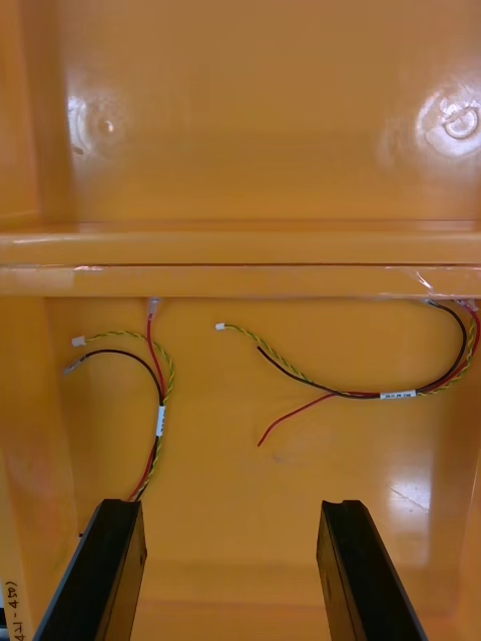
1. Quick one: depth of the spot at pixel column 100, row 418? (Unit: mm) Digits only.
284
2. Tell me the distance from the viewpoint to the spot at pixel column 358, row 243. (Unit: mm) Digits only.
186
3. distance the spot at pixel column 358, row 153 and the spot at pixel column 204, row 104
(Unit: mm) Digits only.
95
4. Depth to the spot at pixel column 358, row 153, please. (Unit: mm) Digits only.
235
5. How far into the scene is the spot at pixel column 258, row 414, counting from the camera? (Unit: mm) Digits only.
279
